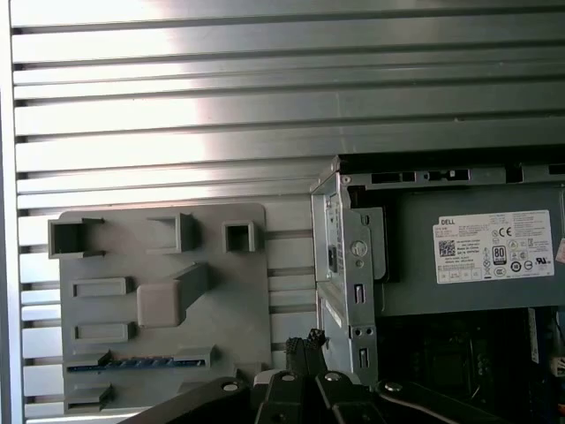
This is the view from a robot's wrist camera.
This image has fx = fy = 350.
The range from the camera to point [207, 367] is 34.2 cm.
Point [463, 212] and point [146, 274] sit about 30.3 cm from each other.
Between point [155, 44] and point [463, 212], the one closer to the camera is point [463, 212].
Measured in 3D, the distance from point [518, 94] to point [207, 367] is 44.3 cm.
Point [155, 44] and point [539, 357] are 51.1 cm apart.
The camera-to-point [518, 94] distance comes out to 38.6 cm.
